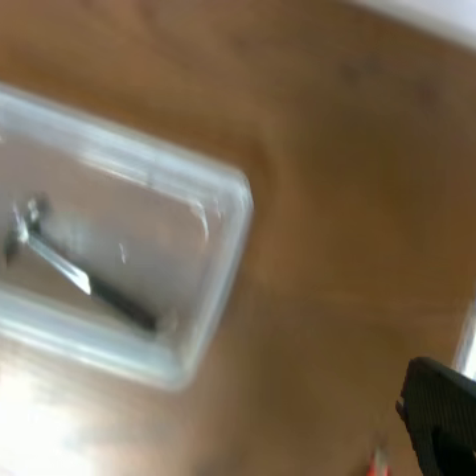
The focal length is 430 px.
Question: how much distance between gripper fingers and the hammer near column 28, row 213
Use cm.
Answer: ~40.4 cm

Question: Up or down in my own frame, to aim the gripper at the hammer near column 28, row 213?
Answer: down

